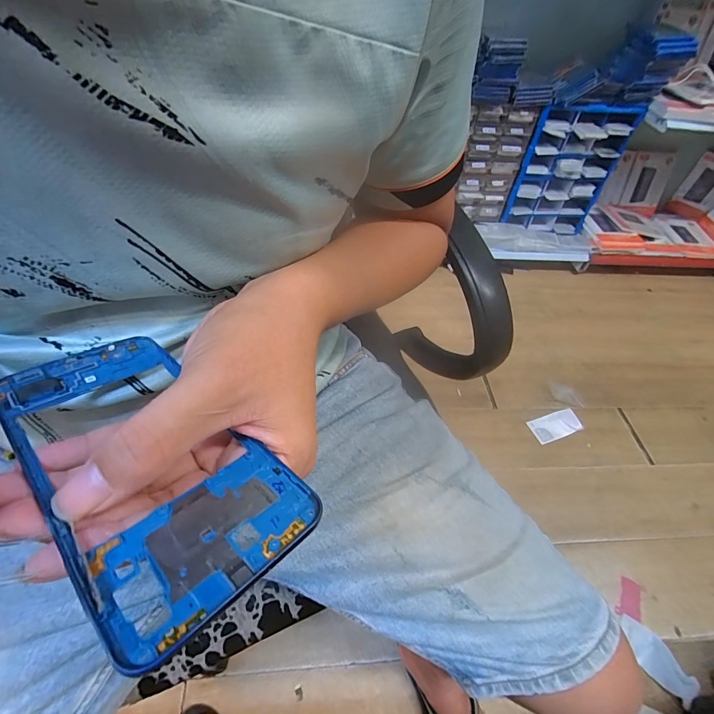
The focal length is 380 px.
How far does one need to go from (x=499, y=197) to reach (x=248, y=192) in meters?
1.534

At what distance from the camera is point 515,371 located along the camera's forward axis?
125.7 centimetres

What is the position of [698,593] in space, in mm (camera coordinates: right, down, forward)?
(755, 523, 842)

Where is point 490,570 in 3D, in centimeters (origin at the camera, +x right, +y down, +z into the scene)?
(11.5, 18.4, 32.8)

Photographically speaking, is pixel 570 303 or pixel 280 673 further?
pixel 570 303

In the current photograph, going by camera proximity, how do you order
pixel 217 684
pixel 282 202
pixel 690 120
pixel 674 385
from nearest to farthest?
1. pixel 282 202
2. pixel 217 684
3. pixel 674 385
4. pixel 690 120

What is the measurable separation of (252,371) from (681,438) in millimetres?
1357

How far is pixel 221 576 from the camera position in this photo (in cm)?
12.6

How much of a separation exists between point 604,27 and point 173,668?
1975 mm

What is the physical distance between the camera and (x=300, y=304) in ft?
0.656

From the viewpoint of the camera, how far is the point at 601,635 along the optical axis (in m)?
0.315

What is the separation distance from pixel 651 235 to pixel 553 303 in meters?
0.549

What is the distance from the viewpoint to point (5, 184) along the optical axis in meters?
0.171

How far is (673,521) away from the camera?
94.5 centimetres

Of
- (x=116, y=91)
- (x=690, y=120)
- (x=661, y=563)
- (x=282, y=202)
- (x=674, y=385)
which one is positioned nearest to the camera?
(x=116, y=91)

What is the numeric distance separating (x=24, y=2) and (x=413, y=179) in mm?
230

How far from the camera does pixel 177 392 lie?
14.3cm

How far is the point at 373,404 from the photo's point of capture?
0.389 m

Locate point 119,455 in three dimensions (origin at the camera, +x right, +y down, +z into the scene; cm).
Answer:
(-8.3, 3.4, 13.3)

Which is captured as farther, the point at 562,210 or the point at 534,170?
the point at 562,210

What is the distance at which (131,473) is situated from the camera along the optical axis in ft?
0.439

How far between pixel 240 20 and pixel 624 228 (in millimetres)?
1860

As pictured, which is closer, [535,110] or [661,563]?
[661,563]
